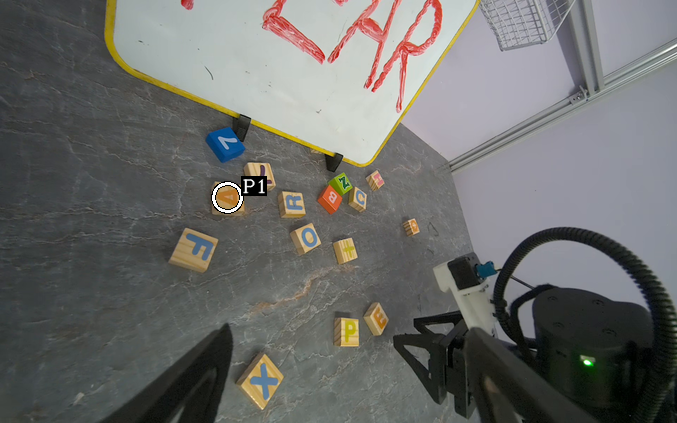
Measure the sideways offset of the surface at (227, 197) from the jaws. From here, 12.3 centimeters to the left.
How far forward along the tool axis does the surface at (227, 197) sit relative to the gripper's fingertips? About 17.3 centimeters along the axis.
